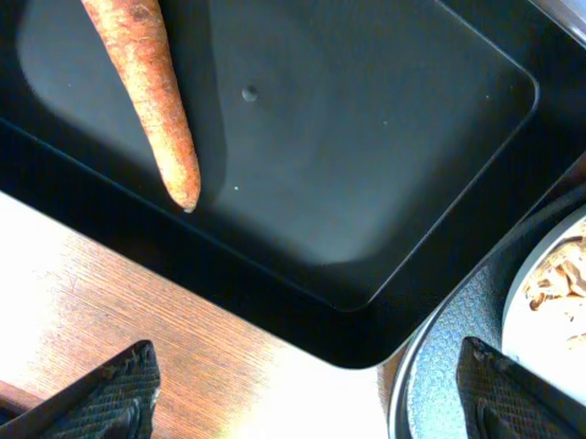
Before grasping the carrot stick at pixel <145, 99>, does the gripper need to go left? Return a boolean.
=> True
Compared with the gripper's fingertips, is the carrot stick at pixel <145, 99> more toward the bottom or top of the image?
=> Top.
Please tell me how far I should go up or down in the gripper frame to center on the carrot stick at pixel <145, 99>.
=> 43 millimeters up.
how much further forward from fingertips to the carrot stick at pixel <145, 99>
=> 111 millimeters forward.
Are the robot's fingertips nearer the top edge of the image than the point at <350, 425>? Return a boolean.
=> True.
